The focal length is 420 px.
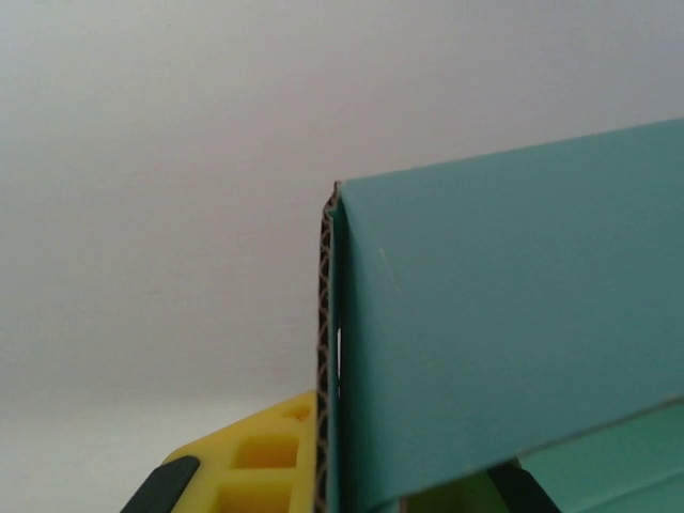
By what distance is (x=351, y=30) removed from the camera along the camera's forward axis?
0.182m

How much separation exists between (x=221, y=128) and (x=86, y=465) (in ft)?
0.460

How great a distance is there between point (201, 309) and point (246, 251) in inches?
1.11

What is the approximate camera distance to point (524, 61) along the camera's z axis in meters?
0.177

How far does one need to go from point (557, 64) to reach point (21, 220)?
0.766 ft

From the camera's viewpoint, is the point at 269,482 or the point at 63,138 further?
the point at 63,138

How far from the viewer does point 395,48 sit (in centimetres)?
18.0

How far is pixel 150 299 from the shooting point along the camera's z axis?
0.164 meters

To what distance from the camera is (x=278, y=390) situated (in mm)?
157

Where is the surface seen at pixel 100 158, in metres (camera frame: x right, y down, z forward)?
(-0.100, -0.041, 0.175)

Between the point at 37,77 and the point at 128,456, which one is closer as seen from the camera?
the point at 128,456

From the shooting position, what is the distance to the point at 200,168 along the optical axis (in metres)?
0.173

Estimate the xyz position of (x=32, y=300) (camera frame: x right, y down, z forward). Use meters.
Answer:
(-0.122, 0.018, 0.165)

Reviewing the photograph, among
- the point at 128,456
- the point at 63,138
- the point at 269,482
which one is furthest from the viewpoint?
the point at 63,138

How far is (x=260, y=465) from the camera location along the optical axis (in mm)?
74

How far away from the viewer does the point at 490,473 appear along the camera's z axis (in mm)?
60
